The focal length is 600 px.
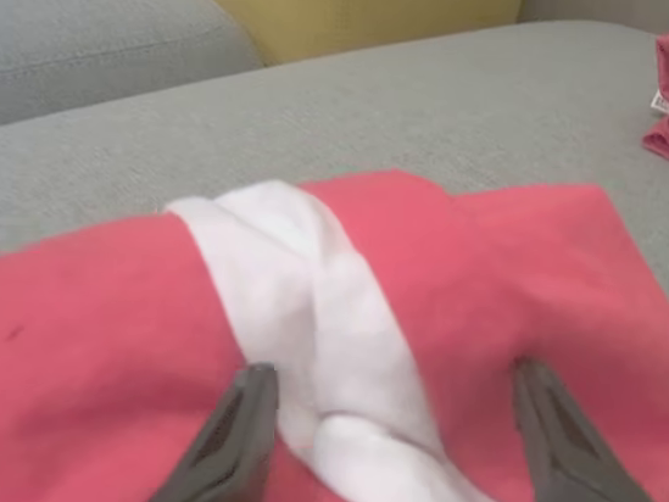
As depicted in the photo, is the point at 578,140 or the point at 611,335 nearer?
the point at 611,335

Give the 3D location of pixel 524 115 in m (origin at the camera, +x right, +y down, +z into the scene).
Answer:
(0.106, -0.076, 0.334)

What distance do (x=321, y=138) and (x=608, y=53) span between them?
0.30 meters

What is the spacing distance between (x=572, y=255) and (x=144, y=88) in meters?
0.46

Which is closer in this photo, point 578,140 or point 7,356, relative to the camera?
point 7,356

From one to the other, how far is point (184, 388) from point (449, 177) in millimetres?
193

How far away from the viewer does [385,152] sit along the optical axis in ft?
0.93

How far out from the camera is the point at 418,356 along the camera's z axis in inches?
3.72

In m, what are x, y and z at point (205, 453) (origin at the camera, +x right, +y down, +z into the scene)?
(-0.018, 0.028, 0.082)

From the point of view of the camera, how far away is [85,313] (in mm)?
105

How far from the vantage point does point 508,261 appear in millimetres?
106

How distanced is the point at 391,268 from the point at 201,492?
48 millimetres

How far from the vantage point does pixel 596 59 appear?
1.474ft

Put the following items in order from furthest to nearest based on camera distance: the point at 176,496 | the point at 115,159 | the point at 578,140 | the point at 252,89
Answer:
the point at 252,89
the point at 578,140
the point at 115,159
the point at 176,496

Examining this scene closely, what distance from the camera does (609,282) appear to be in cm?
11.3

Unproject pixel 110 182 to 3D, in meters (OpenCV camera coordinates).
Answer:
(-0.090, -0.027, 0.254)

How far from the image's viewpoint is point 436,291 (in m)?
0.10

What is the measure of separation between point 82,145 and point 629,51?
42.2cm

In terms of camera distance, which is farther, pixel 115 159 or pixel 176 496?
pixel 115 159

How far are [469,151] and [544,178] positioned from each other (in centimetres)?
3.8

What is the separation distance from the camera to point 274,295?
10.5cm

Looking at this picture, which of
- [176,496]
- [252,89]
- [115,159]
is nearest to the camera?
[176,496]

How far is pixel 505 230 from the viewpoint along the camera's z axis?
0.11 m
